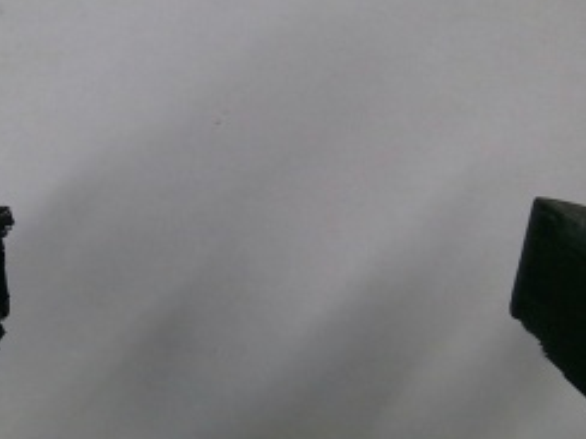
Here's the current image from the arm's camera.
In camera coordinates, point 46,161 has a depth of 0.13 meters.
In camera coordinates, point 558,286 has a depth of 0.09 meters.
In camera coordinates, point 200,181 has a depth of 0.13 meters.
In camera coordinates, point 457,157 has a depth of 0.14 meters.
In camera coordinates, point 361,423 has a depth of 0.12 meters.
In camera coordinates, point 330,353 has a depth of 0.12 meters.
